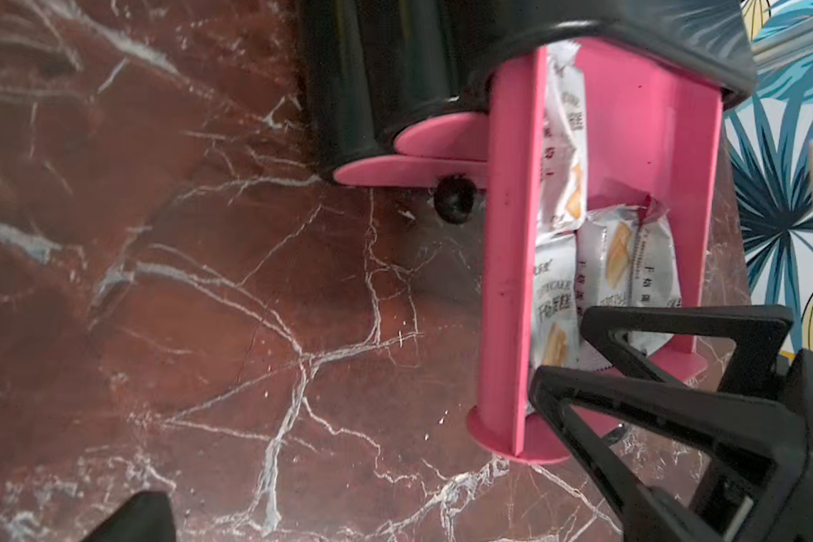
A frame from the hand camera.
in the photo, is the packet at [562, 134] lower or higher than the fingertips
higher
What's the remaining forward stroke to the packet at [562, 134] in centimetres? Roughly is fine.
about 13 cm
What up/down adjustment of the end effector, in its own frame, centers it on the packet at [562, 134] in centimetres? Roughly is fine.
up 4 cm
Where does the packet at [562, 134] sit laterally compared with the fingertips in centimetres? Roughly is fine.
right 7 cm
